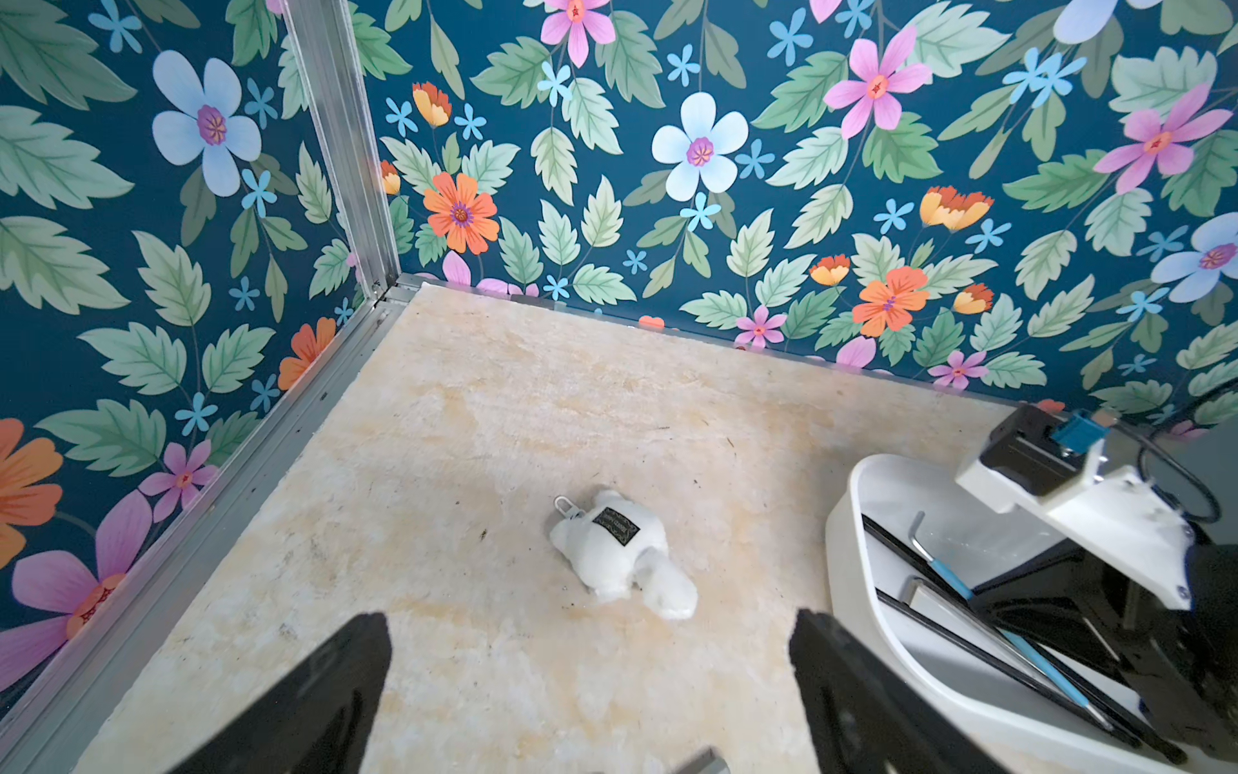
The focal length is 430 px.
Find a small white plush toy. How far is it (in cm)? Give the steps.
Location: (612, 538)
Endpoints: (592, 589), (664, 532)
Apparent span = sqrt((664 - 592)^2 + (589 - 532)^2) = 92 px
Actual span ≈ 6.0 cm
Depth = focal length * actual span / apparent span = 430 * 6.0 / 92 = 28.0 cm
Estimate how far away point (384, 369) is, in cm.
42.1
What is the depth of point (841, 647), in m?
0.090
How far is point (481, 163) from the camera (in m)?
0.450
